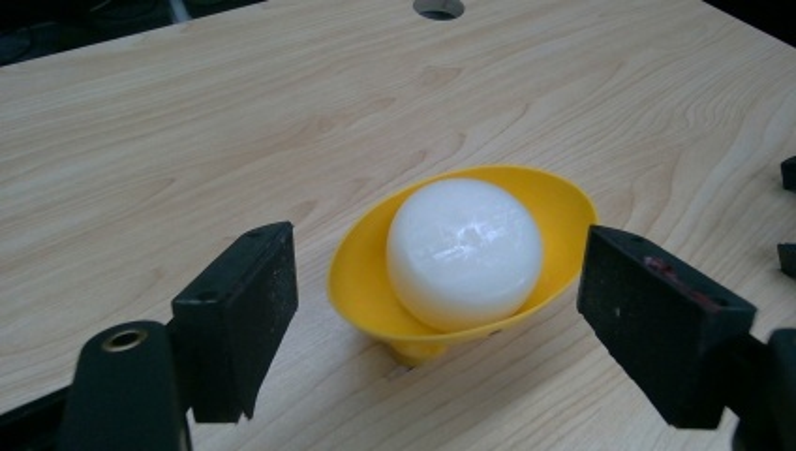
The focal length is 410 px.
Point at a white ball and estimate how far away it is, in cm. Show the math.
Position in the image: (466, 239)
Edge pixels: (390, 270), (537, 233)
Span in pixels = √((537 − 390)² + (270 − 233)²) = 152 px
Actual span ≈ 6.3 cm
Depth = focal length × actual span ÷ span in pixels = 410 × 6.3 ÷ 152 = 17.0 cm
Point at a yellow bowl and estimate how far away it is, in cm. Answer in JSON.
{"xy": [363, 297], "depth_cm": 17.5}
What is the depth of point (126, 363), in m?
0.057
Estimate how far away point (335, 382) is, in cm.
19.3
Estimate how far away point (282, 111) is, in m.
0.297
